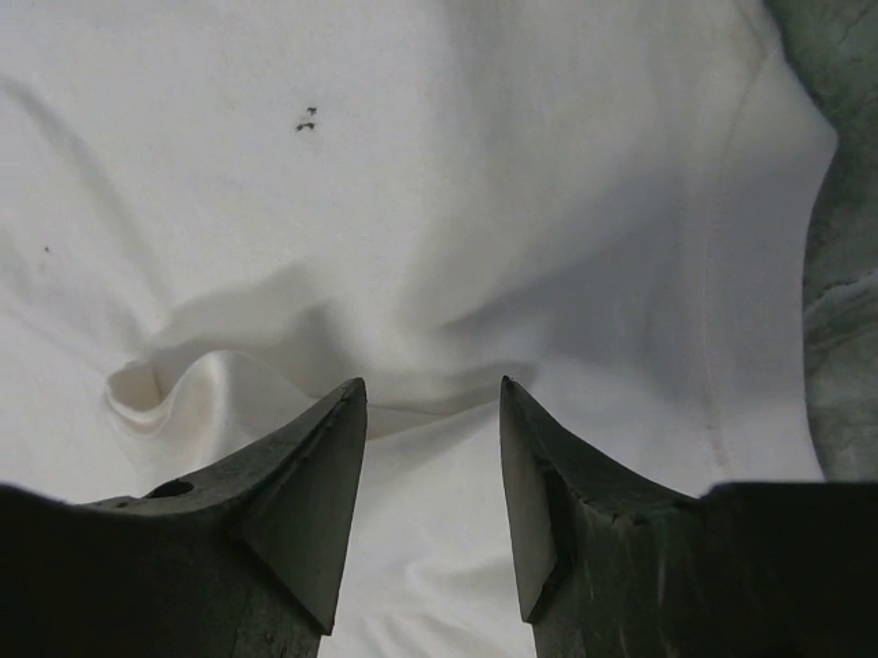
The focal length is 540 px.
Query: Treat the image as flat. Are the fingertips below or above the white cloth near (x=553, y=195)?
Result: below
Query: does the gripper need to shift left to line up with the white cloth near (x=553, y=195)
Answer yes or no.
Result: no
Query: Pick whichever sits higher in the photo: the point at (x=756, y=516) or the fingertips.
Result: the fingertips
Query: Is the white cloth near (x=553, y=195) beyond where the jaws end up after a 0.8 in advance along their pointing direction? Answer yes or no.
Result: yes
